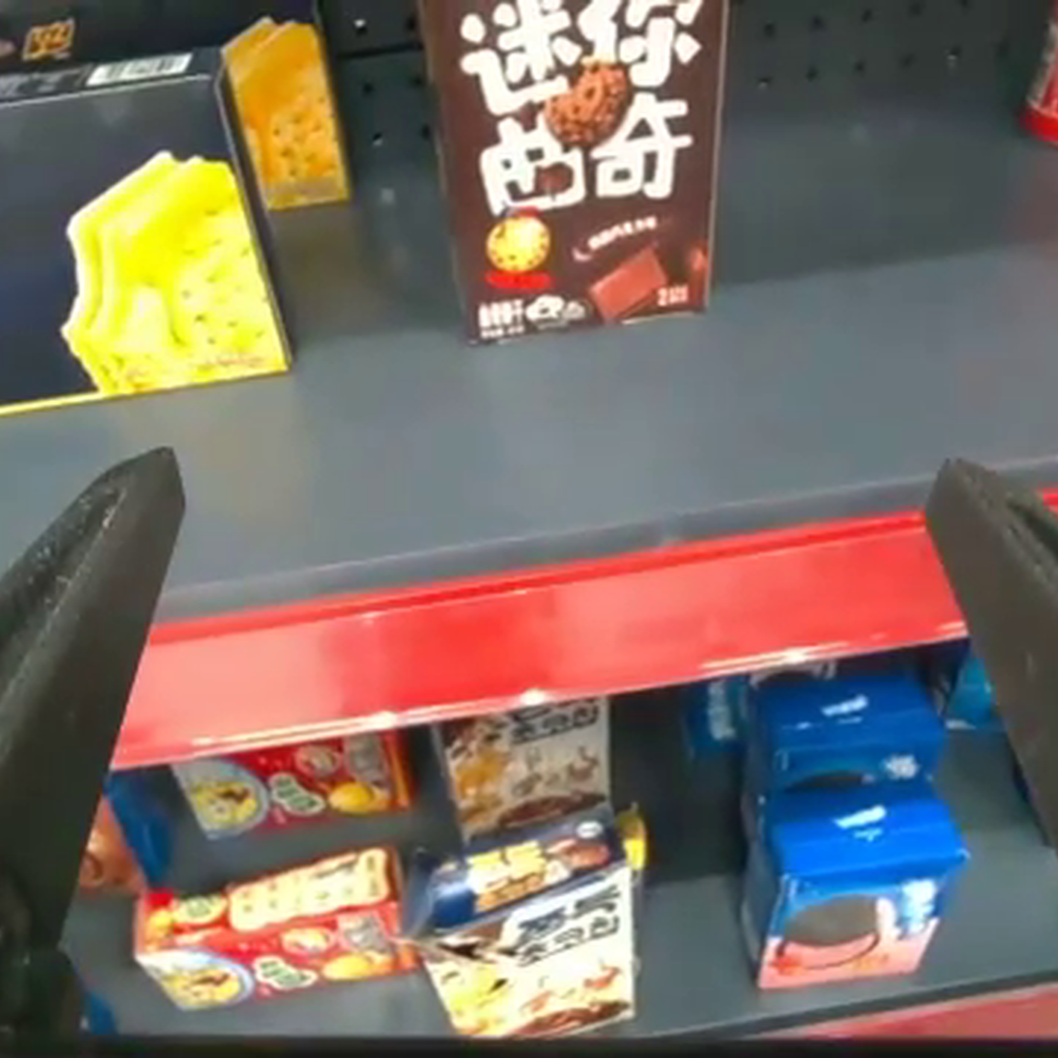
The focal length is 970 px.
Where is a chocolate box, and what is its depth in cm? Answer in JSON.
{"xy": [574, 77], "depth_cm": 29.3}
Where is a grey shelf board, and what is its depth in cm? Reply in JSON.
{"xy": [997, 304], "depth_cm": 34.6}
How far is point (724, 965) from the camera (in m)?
0.56
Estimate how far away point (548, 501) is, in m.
0.29
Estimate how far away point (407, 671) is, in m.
0.26
